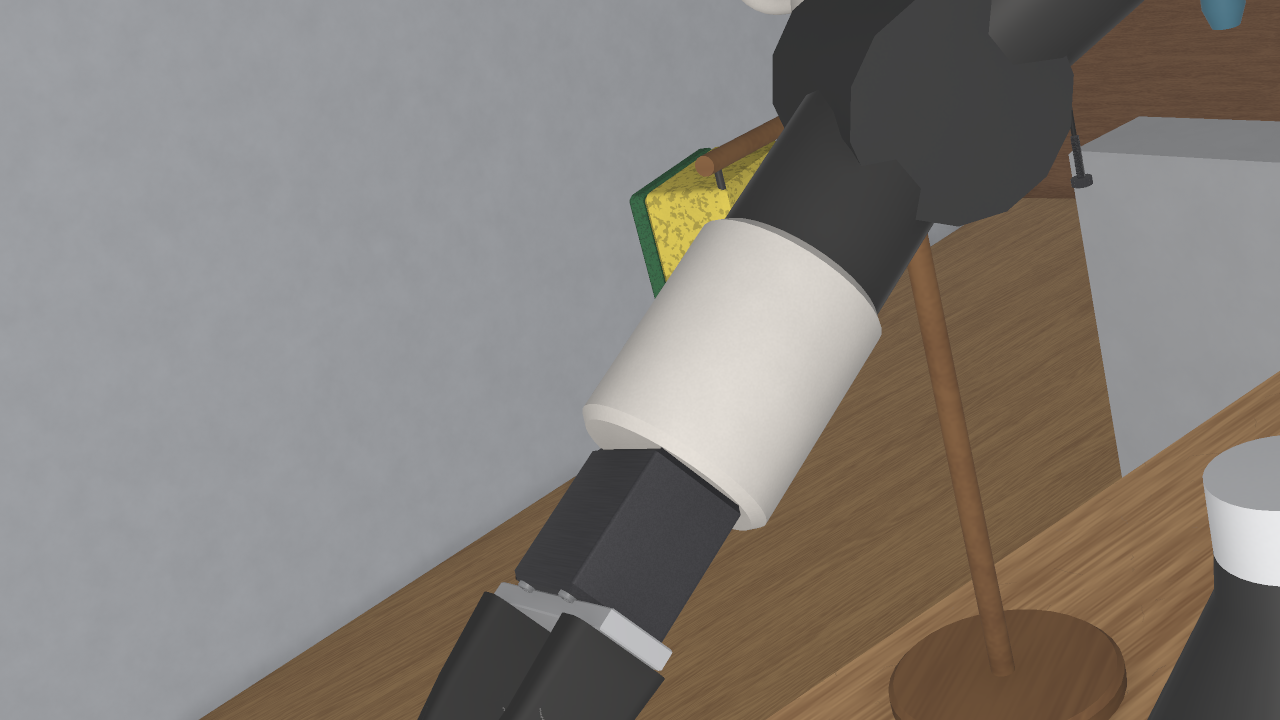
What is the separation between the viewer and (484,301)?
127.12 inches

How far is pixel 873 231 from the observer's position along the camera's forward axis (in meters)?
0.45

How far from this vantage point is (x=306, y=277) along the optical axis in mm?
2945

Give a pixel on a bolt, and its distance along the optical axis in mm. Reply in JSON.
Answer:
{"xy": [1081, 177], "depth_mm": 734}

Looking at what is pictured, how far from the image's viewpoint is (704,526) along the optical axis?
0.42 metres

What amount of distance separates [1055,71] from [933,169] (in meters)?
0.04

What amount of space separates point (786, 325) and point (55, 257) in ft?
7.91

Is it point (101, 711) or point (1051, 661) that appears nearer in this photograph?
point (1051, 661)

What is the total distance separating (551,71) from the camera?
10.807ft

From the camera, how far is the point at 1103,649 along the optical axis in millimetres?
780

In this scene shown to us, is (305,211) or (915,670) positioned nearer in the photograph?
(915,670)

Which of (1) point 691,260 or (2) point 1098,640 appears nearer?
(1) point 691,260

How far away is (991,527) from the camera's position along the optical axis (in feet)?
9.16

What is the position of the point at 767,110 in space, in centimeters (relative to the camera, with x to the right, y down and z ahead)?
(29.4, -57.6, 374.3)

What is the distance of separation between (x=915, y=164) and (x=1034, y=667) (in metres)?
0.40

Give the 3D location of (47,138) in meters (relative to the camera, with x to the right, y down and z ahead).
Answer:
(-0.949, -0.355, 2.596)

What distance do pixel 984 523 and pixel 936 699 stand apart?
0.09 m

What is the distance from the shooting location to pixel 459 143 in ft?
10.34
